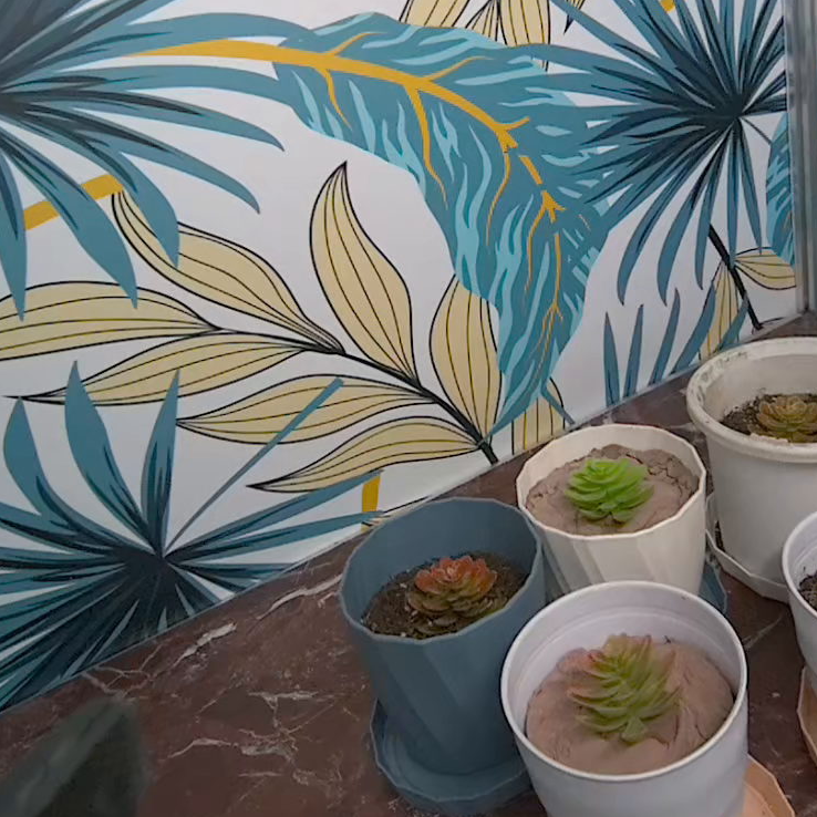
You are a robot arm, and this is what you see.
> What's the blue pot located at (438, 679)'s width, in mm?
110 millimetres
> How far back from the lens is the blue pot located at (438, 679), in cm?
44.0 centimetres
